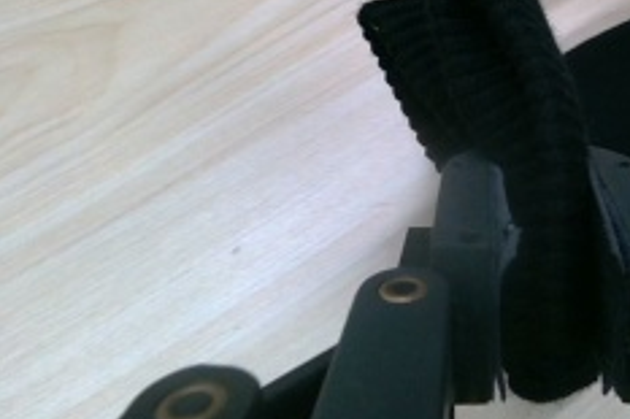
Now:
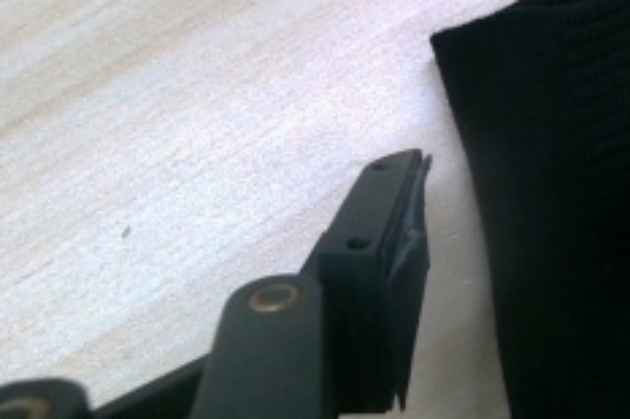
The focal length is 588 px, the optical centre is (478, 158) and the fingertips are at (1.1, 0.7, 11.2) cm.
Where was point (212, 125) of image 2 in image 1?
[287, 184]
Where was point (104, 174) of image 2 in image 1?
[222, 215]
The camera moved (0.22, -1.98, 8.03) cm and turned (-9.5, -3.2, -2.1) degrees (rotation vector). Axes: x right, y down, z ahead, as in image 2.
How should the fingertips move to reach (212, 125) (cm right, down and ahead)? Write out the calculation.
Match in image 1: (287, 184)
Lens distortion: small
Corrected for the turn = (287, 184) rotated by (9.5, 3.2, 2.1) degrees = (322, 80)
Disparity in x = 322 - 212 = 110 px
Pixels from centre = 322 - 478 = -156 px
Depth = (focal length * move right - pixels from centre * move ahead) / disparity = (588 * 0.22 - (-156) * 8.03) / 110 = (129.36 - (-1252.68)) / 110 = 1382.04 / 110 = 12.6 cm
Right of the camera = (x - centre x) * depth / focal length = (212 - 478) * 12.6 / 588 = -5.7 cm
Down from the camera = (y - centre y) * depth / focal length = (125 - 158) * 12.6 / 588 = -0.7 cm
From the fingertips = (right, down, depth) - fingertips = (-5.7, -0.7, 12.6) - (1.1, 0.7, 11.2) = (-6.8, -1.4, 1.4) cm
Is that point where the fingertips would close? no
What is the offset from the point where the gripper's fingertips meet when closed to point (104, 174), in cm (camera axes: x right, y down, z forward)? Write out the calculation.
Match in image 1: (222, 215)
Lens distortion: small
Corrected for the turn = (222, 215) rotated by (9.5, 3.2, 2.1) degrees = (260, 108)
Disparity in x = 260 - 104 = 156 px
Pixels from centre = 260 - 478 = -218 px
Depth = (focal length * move right - pixels from centre * move ahead) / disparity = (588 * 0.22 - (-218) * 8.03) / 156 = (129.36 - (-1750.54)) / 156 = 1879.9 / 156 = 12.1 cm
Right of the camera = (x - centre x) * depth / focal length = (104 - 478) * 12.1 / 588 = -7.7 cm
Down from the camera = (y - centre y) * depth / focal length = (174 - 158) * 12.1 / 588 = 0.3 cm
From the fingertips = (right, down, depth) - fingertips = (-7.7, 0.3, 12.1) - (1.1, 0.7, 11.2) = (-8.8, -0.4, 0.9) cm
Is that point where the fingertips would close? no
